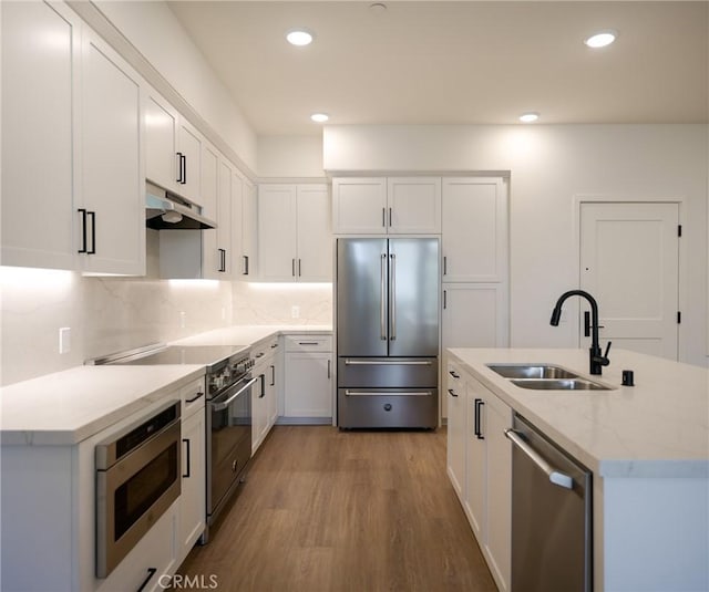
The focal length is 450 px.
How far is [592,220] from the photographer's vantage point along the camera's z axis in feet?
13.9

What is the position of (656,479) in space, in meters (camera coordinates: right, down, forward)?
(0.69, 0.42, 1.03)

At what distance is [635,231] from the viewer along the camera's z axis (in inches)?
167

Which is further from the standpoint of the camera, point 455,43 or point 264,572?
point 455,43

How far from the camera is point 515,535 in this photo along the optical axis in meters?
1.61

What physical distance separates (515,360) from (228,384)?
1602 mm

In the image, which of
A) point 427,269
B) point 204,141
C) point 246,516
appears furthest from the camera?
point 427,269

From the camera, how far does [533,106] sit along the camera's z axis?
12.4 ft

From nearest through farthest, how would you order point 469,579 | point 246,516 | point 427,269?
1. point 469,579
2. point 246,516
3. point 427,269

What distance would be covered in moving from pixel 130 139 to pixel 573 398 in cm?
217

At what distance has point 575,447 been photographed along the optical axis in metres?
1.12

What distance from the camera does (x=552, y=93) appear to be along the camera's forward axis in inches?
139

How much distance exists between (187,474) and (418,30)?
8.77 feet

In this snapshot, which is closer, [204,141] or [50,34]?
[50,34]

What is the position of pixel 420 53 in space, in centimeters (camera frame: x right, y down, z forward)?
(42, -156, 290)

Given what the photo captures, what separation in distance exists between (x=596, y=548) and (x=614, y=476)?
7.6 inches

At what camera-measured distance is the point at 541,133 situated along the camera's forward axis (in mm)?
4203

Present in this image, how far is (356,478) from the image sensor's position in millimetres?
3098

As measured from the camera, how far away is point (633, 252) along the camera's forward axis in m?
4.25

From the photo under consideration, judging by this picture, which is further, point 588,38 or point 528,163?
point 528,163

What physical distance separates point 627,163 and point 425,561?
154 inches

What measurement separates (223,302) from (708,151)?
15.7ft

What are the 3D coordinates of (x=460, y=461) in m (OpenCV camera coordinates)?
(0.61, 0.95, 2.58)
